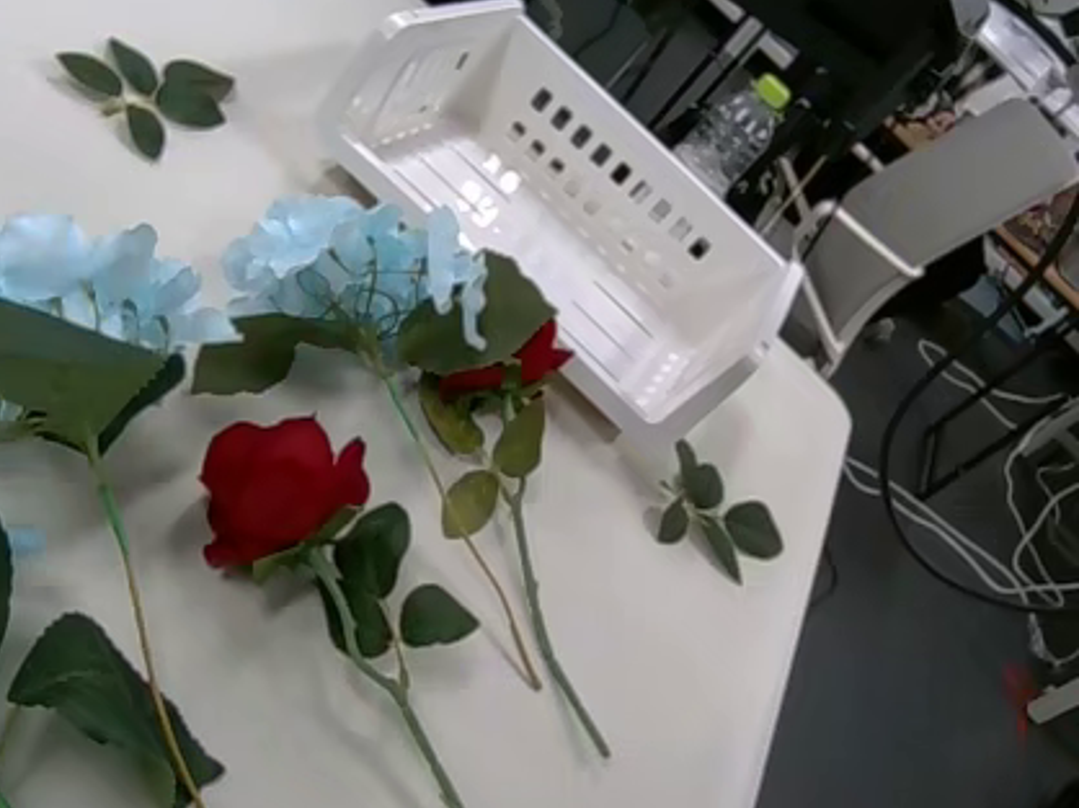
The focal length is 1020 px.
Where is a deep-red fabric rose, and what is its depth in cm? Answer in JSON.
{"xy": [259, 489], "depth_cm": 47.3}
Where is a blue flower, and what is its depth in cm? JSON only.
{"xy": [311, 254], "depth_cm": 55.7}
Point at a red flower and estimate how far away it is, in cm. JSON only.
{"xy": [543, 352], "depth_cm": 65.4}
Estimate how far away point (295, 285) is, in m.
0.568
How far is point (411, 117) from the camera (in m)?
0.829
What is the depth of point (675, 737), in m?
0.606
